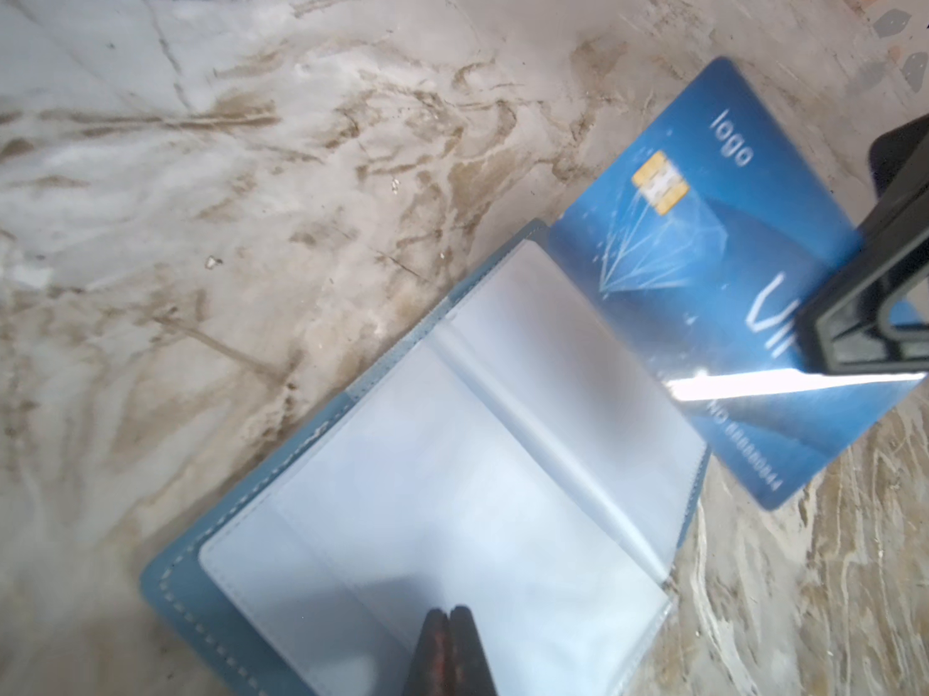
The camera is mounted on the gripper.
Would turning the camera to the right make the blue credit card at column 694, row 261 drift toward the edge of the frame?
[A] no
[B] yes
A
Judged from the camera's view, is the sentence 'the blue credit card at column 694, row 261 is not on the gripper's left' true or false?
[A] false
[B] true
B
